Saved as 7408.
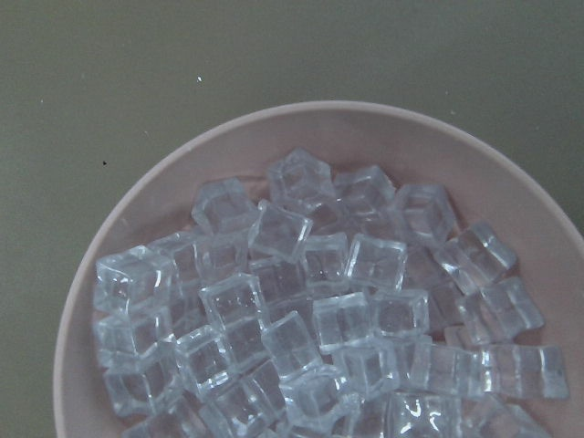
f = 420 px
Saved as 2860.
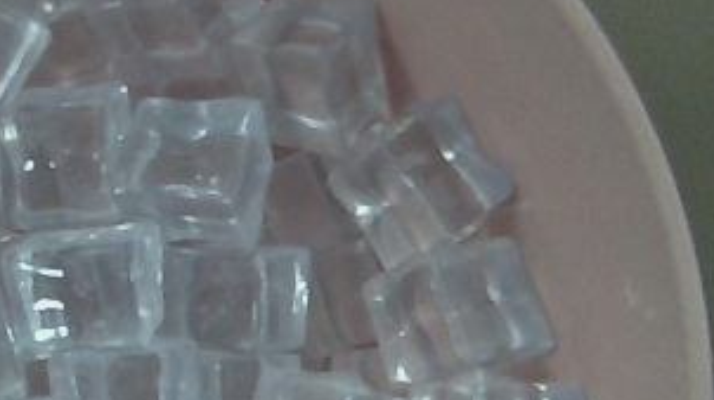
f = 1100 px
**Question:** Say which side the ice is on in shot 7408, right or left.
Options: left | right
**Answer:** right

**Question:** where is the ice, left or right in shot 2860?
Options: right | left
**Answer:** left

